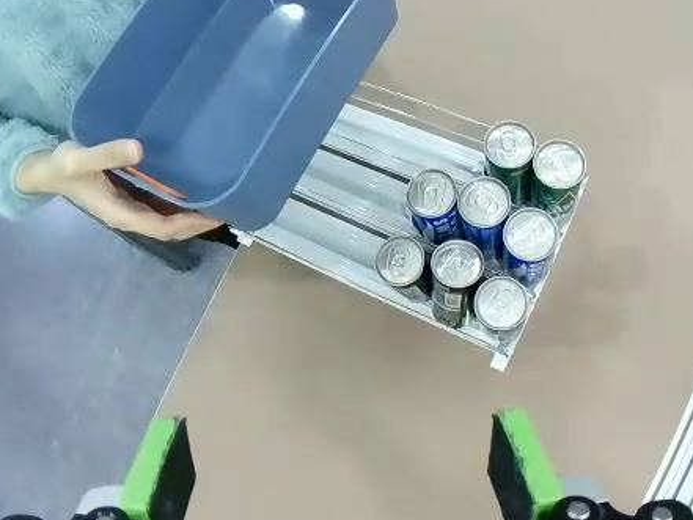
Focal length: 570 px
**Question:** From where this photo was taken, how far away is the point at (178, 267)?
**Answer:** 1756 millimeters

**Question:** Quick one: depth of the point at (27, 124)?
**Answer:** 513 millimeters

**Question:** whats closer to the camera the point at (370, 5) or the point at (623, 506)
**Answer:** the point at (370, 5)

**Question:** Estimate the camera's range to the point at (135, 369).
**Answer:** 1762 millimeters

